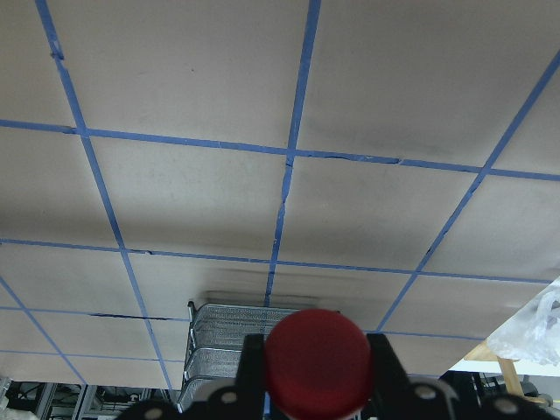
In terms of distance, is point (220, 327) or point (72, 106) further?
point (220, 327)

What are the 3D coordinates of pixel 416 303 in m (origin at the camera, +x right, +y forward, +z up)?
(0.251, 0.758, -0.171)

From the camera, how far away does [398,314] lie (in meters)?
0.79

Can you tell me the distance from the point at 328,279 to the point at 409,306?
186 mm

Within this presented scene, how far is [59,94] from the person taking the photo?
1.401 feet

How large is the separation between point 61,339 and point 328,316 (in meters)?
0.97

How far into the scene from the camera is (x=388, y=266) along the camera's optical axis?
666 millimetres

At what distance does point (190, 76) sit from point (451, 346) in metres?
0.82

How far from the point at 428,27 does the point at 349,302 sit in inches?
20.45

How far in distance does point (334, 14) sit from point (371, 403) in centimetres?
32.7

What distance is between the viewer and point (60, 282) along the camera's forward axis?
2.387ft

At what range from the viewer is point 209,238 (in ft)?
2.02

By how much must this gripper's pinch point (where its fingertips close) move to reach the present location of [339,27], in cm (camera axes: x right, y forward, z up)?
(3.9, 20.6, 22.4)

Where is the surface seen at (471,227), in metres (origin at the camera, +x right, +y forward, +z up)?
(0.272, 0.585, -0.024)

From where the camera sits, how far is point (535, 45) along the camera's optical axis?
1.231ft

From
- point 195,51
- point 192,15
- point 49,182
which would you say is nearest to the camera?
point 192,15

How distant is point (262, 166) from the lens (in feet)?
1.64

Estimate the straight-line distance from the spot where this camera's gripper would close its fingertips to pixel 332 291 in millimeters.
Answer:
585

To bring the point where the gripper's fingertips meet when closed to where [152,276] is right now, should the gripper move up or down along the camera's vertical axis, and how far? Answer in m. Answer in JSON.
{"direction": "down", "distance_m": 0.056}

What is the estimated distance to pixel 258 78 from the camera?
16.07 inches

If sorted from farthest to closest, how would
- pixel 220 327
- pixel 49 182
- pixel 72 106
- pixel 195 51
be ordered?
pixel 220 327, pixel 49 182, pixel 72 106, pixel 195 51

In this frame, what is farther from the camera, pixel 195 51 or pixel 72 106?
pixel 72 106

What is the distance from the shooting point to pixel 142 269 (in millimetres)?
689

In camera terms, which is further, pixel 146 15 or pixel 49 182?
pixel 49 182

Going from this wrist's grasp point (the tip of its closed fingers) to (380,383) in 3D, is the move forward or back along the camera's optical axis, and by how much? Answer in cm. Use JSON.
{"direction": "back", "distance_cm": 3.5}

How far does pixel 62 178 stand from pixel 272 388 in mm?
493

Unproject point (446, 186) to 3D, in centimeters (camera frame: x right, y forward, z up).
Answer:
(21.1, 52.1, 3.2)
